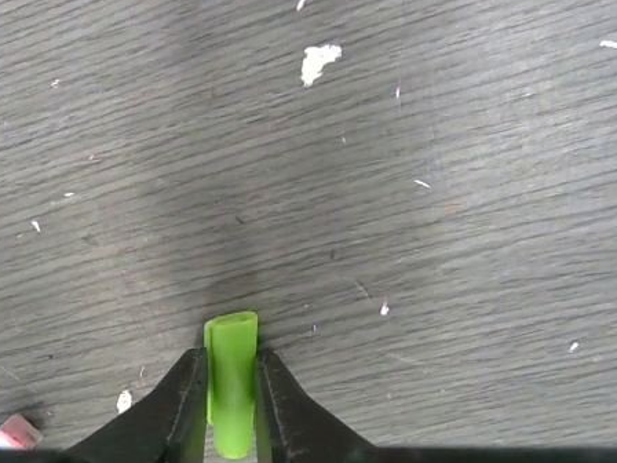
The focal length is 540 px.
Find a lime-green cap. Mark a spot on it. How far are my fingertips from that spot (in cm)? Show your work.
Where the fingertips would meet: at (231, 363), depth: about 14.9 cm
Lime-green cap: at (229, 334), depth: about 14.0 cm
Forward = object depth - fingertip depth = 14.0 - 14.9 = -0.9 cm
Right of the fingertips: about 0.0 cm
Down from the fingertips: about -0.9 cm
Total distance = sqrt(forward^2 + right^2 + down^2) = sqrt((-0.9)^2 + 0.0^2 + (-0.9)^2) = 1.3 cm
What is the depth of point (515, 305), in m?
0.137
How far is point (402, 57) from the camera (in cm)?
12.1
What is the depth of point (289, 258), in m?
0.139
